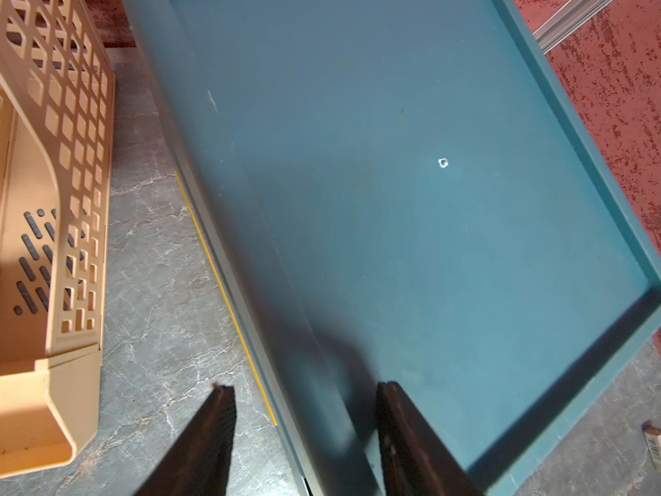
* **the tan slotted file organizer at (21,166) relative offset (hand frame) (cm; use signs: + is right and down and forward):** -26, -1, +21
